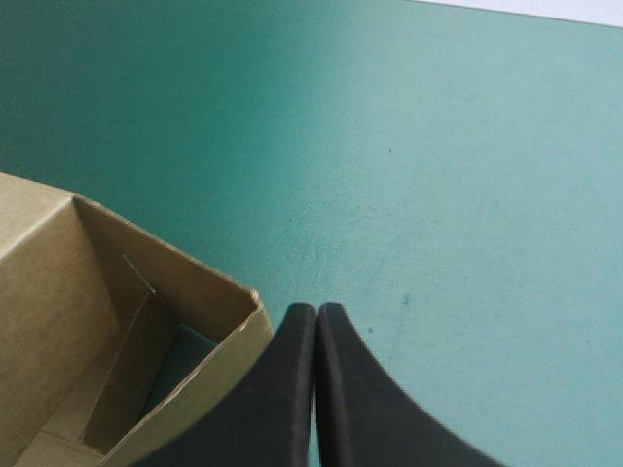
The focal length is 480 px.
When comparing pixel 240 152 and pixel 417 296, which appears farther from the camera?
pixel 240 152

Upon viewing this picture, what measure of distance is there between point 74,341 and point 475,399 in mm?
286

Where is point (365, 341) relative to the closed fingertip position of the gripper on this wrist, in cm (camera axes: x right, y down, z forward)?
(4.1, 6.8, 24.8)

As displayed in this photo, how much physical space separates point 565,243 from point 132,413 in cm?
35.9

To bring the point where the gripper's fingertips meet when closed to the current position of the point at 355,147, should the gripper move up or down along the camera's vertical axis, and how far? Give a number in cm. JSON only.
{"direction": "up", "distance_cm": 9.3}

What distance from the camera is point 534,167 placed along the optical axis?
1.434ft

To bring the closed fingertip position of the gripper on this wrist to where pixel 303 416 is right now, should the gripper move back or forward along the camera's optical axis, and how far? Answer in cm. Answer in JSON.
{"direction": "back", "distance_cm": 4.9}

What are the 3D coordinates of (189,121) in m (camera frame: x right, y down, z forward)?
(-0.122, -0.091, 0.486)

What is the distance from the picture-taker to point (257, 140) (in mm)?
469

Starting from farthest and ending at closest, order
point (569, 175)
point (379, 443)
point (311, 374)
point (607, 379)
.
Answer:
point (569, 175), point (607, 379), point (311, 374), point (379, 443)

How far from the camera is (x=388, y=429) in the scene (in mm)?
69

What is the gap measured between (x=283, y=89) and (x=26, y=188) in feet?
0.932

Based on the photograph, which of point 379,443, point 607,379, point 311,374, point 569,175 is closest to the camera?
point 379,443

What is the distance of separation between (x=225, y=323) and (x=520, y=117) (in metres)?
0.340

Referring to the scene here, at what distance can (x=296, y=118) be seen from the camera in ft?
1.578

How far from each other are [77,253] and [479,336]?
289 millimetres

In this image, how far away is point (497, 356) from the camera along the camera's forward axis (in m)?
0.359

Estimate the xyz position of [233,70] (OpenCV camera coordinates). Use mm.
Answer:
(-83, -151, 518)

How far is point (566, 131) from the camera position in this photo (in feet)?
1.493

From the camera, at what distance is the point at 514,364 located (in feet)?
1.166

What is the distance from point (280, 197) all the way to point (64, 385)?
0.222m

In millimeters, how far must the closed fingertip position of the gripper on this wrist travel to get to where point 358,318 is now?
264

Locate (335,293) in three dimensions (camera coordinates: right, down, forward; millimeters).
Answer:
(20, 67, 390)

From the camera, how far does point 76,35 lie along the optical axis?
0.555 metres

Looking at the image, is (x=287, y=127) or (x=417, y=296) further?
(x=287, y=127)

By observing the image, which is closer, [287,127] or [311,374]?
[311,374]

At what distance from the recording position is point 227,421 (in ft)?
0.229
